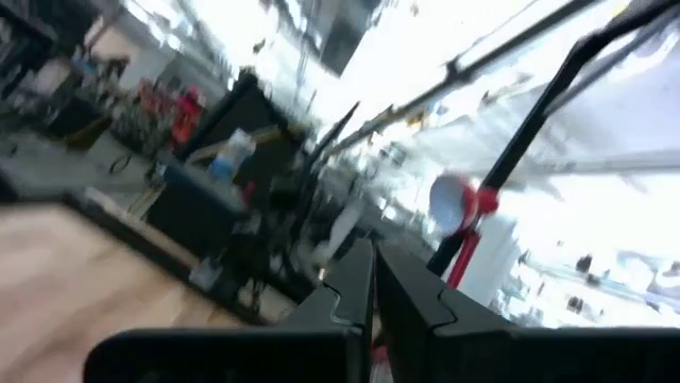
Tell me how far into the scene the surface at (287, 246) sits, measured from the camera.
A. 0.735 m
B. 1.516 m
A
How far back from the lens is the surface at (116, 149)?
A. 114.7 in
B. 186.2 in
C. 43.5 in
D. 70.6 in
A
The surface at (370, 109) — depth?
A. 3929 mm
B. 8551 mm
A
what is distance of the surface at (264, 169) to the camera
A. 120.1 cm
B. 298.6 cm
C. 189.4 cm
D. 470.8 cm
A
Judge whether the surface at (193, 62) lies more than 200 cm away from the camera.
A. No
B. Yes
B
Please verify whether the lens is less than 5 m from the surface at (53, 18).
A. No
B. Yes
B
